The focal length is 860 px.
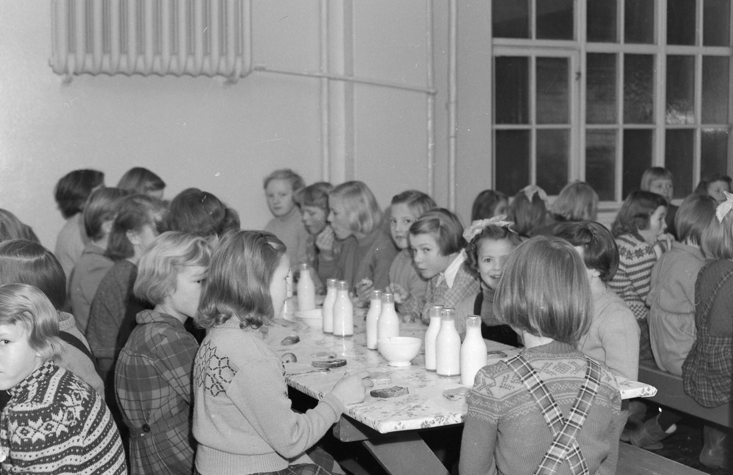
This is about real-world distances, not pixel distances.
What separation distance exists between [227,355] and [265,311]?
160 millimetres

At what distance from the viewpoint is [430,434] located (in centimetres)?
347

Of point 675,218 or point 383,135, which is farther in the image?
point 383,135

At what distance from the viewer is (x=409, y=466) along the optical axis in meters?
2.54

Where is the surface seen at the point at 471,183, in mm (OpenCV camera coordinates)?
(835, -431, 6835)

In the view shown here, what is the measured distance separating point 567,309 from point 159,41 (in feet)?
15.4

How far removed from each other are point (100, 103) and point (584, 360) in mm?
4883

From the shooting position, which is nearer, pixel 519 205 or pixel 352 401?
pixel 352 401

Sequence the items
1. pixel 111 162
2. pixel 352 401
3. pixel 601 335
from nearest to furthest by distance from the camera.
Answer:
pixel 352 401 → pixel 601 335 → pixel 111 162

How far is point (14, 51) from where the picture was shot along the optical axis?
19.5 feet

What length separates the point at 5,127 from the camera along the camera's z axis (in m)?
6.01

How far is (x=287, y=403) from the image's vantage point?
2270 mm

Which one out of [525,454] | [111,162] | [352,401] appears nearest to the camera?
[525,454]

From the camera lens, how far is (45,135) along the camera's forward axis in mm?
6053

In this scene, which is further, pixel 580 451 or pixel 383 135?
pixel 383 135

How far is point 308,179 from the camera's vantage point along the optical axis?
6.56 m

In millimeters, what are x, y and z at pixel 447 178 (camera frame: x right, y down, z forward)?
(632, -458, 6703)

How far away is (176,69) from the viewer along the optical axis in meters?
6.06

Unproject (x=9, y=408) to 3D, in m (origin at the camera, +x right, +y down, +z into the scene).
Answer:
(-0.87, 0.42, 2.10)

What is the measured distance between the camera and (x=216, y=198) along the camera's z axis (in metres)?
4.16

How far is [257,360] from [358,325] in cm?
151

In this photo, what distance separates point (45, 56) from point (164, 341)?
400 cm

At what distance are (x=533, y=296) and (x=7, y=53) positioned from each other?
5035 millimetres
